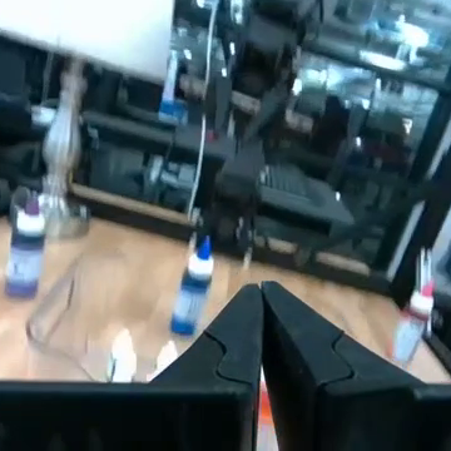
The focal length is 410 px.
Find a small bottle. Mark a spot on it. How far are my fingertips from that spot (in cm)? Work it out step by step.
Where the fingertips would meet: at (263, 301), depth ~ 11.0 cm
Small bottle: at (192, 296), depth ~ 46.2 cm
Ahead = object depth - fingertip depth = 46.2 - 11.0 = 35.2 cm
Right of the fingertips ~ -4.8 cm
Down from the fingertips ~ 5.6 cm
Straight-line distance = sqrt(ahead**2 + right**2 + down**2) = sqrt(35.2**2 + (-4.8)**2 + 5.6**2) = 36.0 cm
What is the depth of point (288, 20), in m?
0.480
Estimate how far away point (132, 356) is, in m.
0.417
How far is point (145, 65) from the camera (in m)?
0.599
